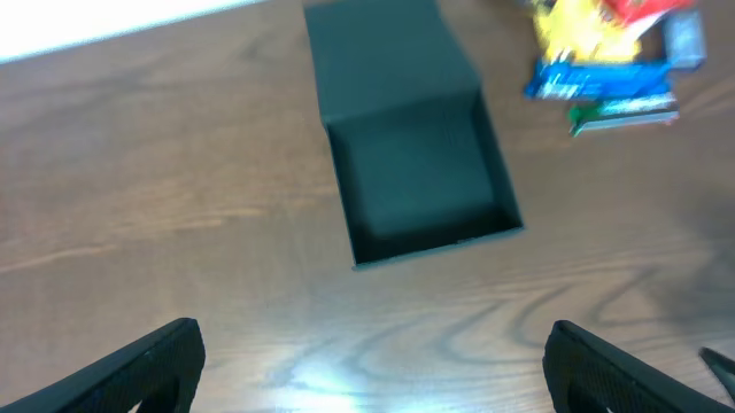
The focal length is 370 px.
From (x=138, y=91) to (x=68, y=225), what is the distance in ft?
0.752

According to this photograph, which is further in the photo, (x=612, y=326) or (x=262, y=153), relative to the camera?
(x=262, y=153)

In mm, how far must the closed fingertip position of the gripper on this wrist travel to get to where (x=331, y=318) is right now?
415

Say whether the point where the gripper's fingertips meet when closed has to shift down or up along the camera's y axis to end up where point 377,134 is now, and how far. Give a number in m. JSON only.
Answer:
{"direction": "up", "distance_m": 0.131}

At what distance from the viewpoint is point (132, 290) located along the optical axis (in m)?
0.518

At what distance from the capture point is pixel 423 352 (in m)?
0.474

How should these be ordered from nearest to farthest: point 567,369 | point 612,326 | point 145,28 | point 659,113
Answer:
point 567,369 < point 612,326 < point 659,113 < point 145,28

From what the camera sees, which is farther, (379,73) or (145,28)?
(145,28)

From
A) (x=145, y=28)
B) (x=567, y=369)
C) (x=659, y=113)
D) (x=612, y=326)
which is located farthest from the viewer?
(x=145, y=28)

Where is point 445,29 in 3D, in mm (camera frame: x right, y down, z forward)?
(113, -272, 566)

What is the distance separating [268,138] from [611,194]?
0.487 metres

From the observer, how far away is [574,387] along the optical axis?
82 millimetres

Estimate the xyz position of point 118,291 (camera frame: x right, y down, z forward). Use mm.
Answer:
(-354, 119, 519)

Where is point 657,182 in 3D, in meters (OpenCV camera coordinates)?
(0.387, -0.033, 0.498)

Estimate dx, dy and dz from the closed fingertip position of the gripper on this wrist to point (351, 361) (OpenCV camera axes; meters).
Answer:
(-0.023, 0.165, 0.383)

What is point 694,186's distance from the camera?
493 millimetres

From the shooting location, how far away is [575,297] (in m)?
0.475

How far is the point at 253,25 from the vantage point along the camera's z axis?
1.961ft

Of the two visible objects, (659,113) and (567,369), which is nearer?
(567,369)

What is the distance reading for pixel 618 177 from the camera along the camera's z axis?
0.504 metres

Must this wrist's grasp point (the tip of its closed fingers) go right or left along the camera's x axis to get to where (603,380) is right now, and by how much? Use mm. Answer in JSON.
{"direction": "right", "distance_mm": 46}

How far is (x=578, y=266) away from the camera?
0.483m

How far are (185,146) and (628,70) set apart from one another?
24.73 inches

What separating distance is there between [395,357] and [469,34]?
47.9 cm

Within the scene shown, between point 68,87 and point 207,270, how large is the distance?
394 millimetres

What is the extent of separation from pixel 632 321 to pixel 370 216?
0.357 meters

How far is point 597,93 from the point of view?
1.673 feet
